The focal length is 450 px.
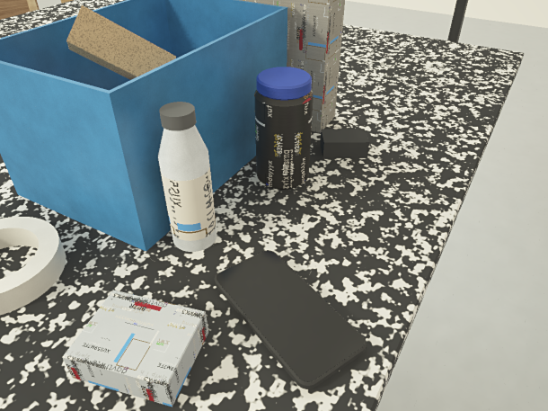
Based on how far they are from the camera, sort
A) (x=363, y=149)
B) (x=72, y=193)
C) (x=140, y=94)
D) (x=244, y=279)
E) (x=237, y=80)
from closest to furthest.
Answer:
(x=140, y=94), (x=244, y=279), (x=72, y=193), (x=237, y=80), (x=363, y=149)

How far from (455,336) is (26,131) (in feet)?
4.481

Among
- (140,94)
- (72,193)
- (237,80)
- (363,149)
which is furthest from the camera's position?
(363,149)

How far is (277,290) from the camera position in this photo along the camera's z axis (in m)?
0.410

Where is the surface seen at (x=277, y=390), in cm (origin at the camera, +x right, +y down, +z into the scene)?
(0.2, 13.9, 34.1)

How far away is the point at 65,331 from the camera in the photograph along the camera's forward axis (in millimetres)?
385

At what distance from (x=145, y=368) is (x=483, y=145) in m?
0.533

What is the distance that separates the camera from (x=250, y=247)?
467 mm

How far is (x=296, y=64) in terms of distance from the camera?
61.8 centimetres

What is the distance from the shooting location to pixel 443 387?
1295 mm

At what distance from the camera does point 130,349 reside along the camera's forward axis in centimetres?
33.7

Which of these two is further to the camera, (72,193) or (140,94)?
(72,193)

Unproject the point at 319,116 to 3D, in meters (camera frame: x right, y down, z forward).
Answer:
(0.065, -0.126, 0.647)

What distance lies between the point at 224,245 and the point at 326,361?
0.558 ft

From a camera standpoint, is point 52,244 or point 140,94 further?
point 52,244

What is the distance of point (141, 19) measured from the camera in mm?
622

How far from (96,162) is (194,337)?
0.188m

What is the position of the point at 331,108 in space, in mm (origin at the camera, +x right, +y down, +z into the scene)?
(87, -145, 679)

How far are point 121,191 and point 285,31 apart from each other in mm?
303

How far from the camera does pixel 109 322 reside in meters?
0.357

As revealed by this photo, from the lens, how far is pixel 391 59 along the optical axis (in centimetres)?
90.3

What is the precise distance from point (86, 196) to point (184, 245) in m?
0.112
